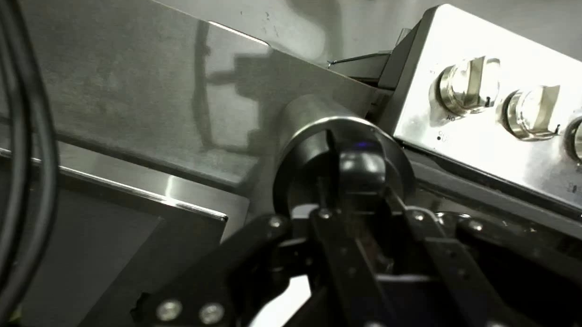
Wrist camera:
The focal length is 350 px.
the surface at column 370, row 213 observed depth (cm) = 15
nearest pick (the surface at column 214, row 19, the surface at column 440, row 247) = surface at column 440, row 247
the surface at column 72, row 149 depth (cm) = 36
the surface at column 567, row 17 camera depth (cm) = 133
est. distance the surface at column 567, row 17 to the surface at column 72, row 149 (cm) = 170
range to the surface at column 527, row 11 (cm) = 132
viewer distance to the surface at column 237, row 26 (cm) = 120
